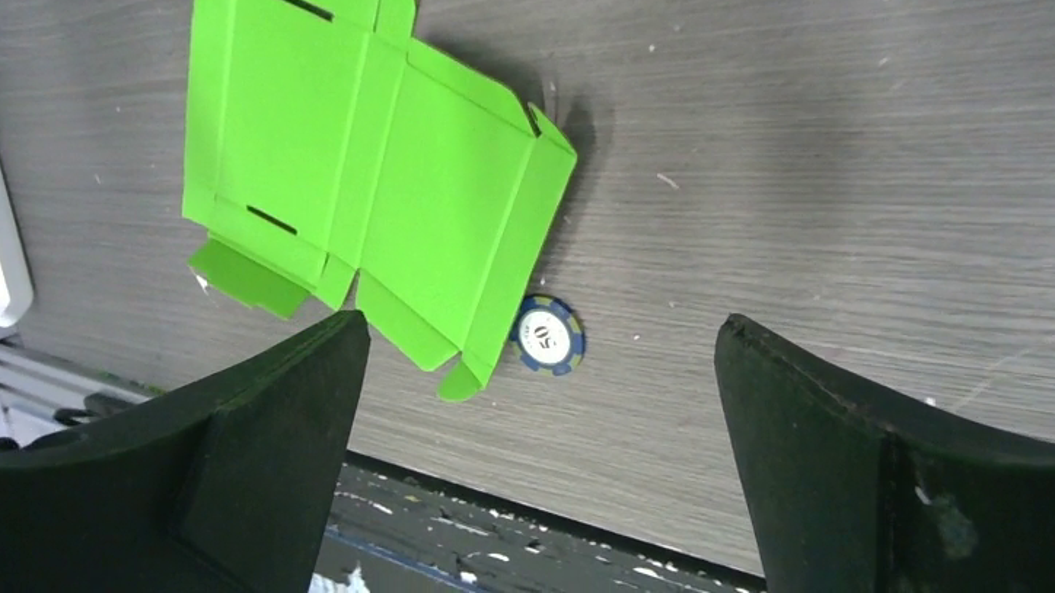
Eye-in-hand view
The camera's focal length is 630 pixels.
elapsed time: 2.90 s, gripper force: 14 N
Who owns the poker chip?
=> The photo can't show who owns it.
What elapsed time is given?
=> 2.90 s
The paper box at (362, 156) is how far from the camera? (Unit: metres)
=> 0.318
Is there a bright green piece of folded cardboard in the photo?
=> Yes, there is.
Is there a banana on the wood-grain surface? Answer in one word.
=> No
